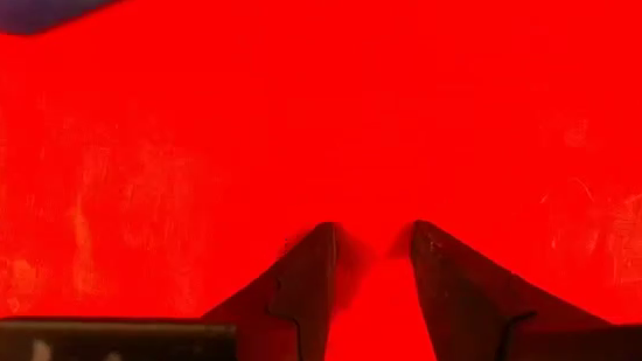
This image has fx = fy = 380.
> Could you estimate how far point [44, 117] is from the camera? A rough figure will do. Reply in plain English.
Approximately 123 millimetres.
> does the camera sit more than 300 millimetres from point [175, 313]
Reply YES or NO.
NO
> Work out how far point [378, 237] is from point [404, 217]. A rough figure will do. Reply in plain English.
Roughly 9 millimetres in a straight line.
